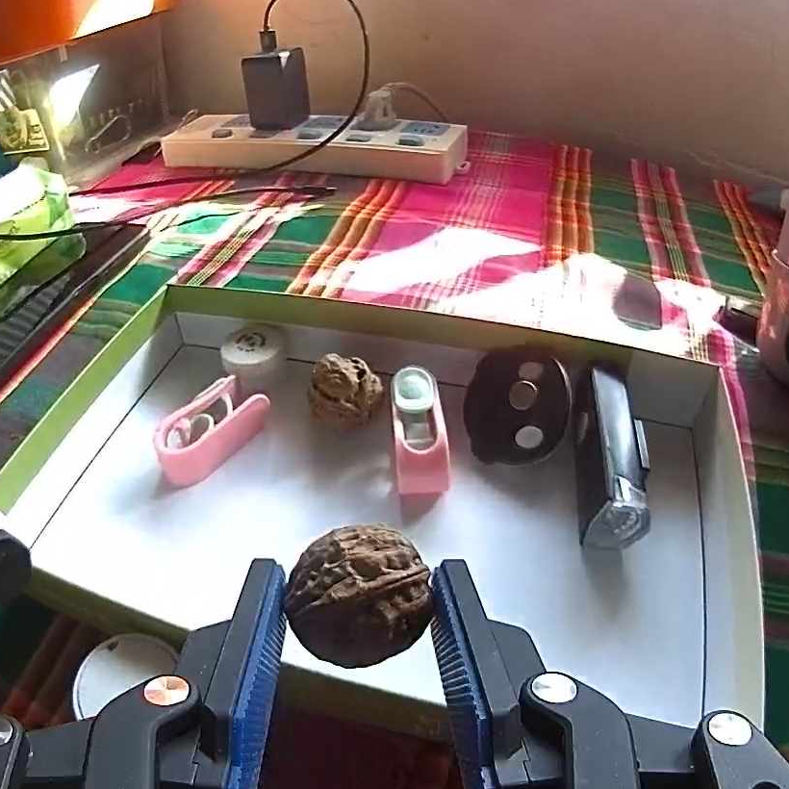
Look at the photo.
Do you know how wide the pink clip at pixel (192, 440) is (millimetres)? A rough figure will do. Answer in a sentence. I'd say 26 millimeters.
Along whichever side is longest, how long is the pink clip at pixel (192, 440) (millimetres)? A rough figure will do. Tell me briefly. Around 47 millimeters long.
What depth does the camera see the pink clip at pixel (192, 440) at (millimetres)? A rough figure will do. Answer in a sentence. Its depth is about 220 millimeters.
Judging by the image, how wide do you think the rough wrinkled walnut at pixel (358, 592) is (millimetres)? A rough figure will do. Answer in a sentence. My estimate is 28 millimeters.
